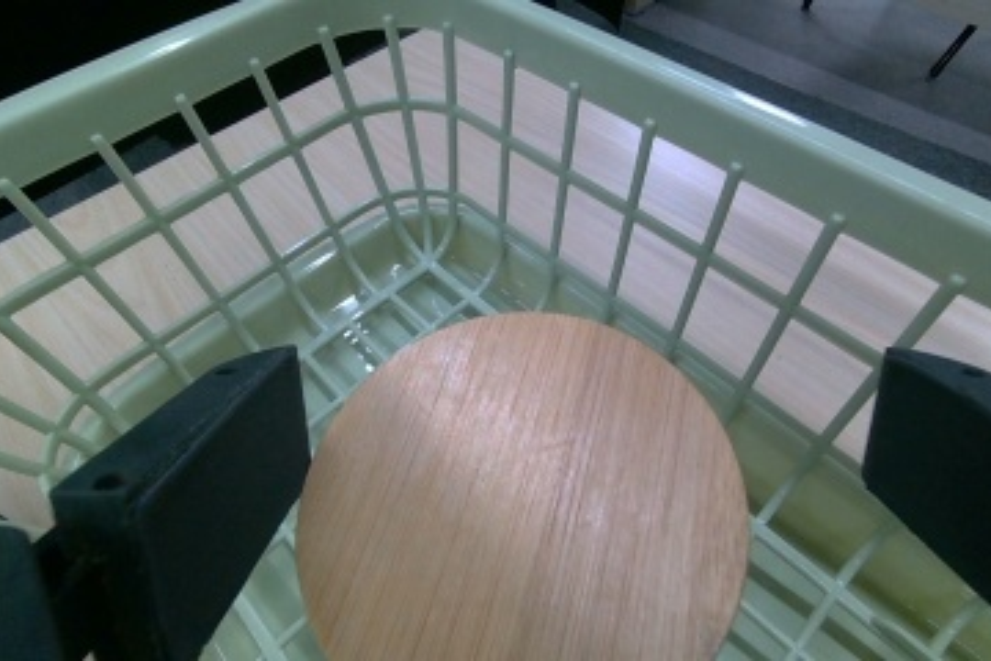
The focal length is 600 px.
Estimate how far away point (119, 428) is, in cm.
22.8
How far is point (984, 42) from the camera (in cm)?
155.7
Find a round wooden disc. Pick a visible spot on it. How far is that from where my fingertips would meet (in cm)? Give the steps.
Where the fingertips would meet: at (577, 364), depth ≈ 11.2 cm
Round wooden disc: at (521, 530), depth ≈ 8.7 cm
Forward = object depth − fingertip depth = 8.7 − 11.2 = -2.5 cm
Right of the fingertips ≈ -1.0 cm
Down from the fingertips ≈ 2.2 cm
Distance = √(forward² + right² + down²) = √((-2.5)² + (-1.0)² + 2.2²) = 3.5 cm
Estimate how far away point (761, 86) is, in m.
1.499
